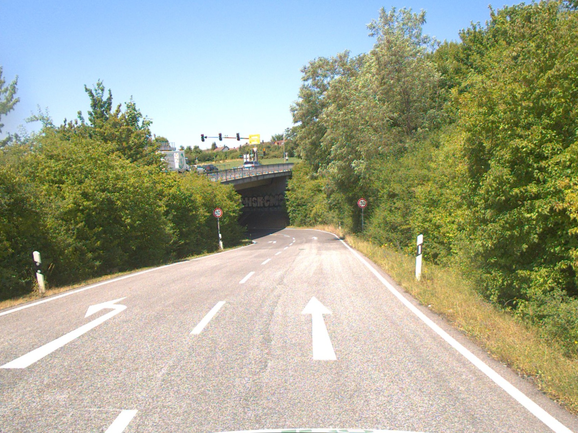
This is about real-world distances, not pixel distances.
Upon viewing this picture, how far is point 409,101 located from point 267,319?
24.7 meters

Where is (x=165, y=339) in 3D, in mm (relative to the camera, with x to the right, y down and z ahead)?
(-1542, 1467, 7343)

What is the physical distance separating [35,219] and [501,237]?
33.9 feet

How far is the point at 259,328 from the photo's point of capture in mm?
8113

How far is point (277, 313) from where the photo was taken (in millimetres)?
9402

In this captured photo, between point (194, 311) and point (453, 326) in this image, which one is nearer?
point (453, 326)

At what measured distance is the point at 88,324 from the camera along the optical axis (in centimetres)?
840

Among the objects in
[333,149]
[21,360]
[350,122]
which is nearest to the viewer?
[21,360]

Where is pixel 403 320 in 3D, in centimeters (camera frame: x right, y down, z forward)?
(168, 146, 855)

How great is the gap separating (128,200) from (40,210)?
6545 millimetres

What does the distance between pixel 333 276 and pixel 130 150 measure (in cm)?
1849

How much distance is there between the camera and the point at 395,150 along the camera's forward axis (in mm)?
29816

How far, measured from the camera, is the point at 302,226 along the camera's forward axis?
67.9m

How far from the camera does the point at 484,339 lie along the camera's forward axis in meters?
7.11

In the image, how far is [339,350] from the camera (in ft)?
22.1

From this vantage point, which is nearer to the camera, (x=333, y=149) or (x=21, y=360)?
(x=21, y=360)

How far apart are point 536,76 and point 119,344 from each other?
22.5ft

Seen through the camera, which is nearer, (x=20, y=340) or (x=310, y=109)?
(x=20, y=340)

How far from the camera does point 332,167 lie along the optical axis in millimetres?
35401

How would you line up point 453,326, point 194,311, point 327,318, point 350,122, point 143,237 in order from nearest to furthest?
point 453,326 < point 327,318 < point 194,311 < point 143,237 < point 350,122

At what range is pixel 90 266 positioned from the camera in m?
17.7

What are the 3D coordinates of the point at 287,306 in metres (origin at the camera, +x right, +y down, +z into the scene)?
(-0.03, 1.48, 10.08)

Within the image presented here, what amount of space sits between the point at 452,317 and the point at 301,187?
205 ft
